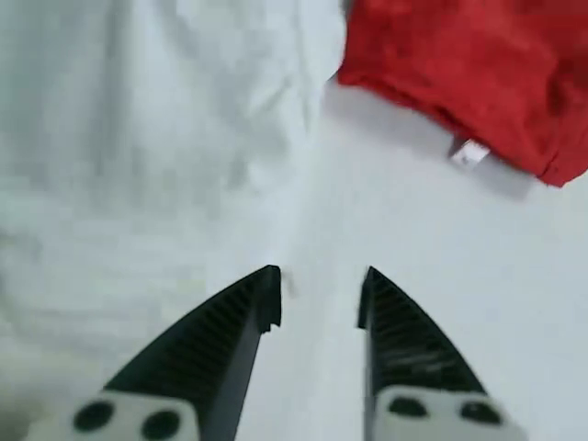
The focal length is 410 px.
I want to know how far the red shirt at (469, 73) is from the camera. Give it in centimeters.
roughly 21.4 centimeters
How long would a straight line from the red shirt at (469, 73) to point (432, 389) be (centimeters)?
roughly 18.2 centimeters
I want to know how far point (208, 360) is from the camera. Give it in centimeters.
roughly 9.2 centimeters
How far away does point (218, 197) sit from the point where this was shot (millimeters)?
roughly 217 millimeters
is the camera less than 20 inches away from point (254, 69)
yes
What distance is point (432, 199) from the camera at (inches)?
roughly 9.6 inches
